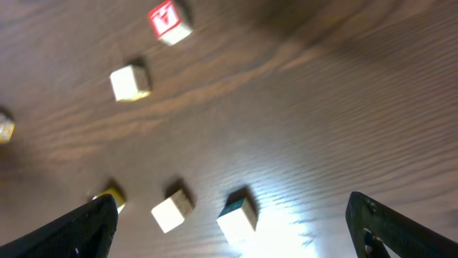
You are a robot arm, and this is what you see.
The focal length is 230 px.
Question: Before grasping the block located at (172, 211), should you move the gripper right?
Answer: no

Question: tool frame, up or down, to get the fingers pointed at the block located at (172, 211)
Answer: down

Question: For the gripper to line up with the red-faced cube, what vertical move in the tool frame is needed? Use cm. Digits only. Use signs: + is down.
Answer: -7.6

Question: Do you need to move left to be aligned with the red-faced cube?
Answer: yes

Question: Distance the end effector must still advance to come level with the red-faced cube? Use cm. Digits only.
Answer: 19.2

